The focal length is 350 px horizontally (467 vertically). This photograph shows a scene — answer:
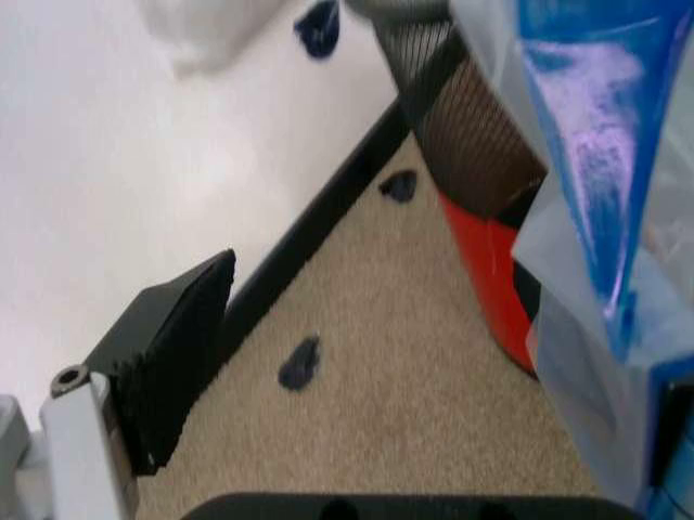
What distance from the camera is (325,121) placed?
474 mm

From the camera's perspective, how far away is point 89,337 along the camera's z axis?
1.271 ft

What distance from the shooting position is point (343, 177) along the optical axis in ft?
1.676

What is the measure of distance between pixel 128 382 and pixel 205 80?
0.363 m

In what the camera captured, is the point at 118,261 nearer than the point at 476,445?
No

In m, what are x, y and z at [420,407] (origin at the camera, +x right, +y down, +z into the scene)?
(0.072, 0.105, 0.336)

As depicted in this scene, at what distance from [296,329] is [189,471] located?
182mm

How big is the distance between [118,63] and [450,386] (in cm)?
39.2

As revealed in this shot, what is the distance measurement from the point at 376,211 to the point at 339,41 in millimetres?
176

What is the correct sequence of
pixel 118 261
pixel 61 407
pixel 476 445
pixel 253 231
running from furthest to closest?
1. pixel 253 231
2. pixel 118 261
3. pixel 476 445
4. pixel 61 407

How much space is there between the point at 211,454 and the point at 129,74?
1.076 feet

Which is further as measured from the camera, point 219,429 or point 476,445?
point 219,429

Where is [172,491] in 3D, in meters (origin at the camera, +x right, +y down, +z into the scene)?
(-0.210, 0.209, 0.422)

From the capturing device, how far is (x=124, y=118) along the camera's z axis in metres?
0.347

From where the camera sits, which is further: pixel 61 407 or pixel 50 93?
pixel 50 93

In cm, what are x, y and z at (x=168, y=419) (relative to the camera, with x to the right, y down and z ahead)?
(-4.3, 2.9, 8.4)

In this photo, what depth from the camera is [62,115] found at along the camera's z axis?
0.320 meters

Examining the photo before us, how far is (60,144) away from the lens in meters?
0.325

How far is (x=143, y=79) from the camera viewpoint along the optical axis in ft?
1.136

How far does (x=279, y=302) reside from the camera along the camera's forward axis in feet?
1.644

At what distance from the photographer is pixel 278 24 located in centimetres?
40.0

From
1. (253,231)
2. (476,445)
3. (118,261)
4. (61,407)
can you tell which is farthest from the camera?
(253,231)

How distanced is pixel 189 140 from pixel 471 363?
0.345 m
